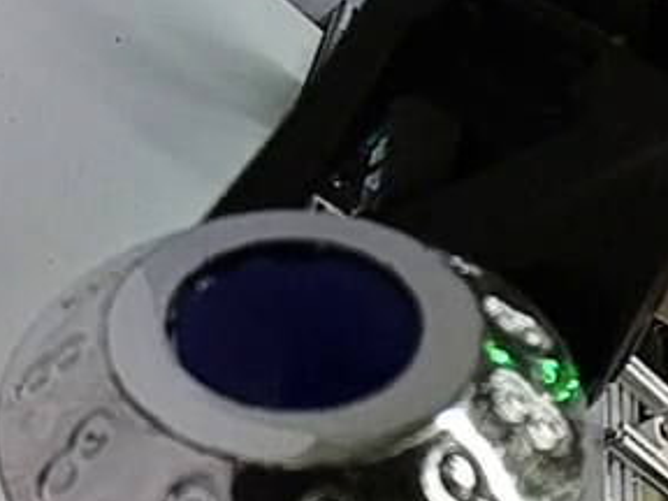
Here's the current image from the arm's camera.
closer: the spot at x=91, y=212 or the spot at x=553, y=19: The spot at x=553, y=19
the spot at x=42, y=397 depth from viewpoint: 65 mm
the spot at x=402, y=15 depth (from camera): 148 mm
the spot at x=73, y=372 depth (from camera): 64 mm
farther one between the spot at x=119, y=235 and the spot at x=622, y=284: The spot at x=119, y=235
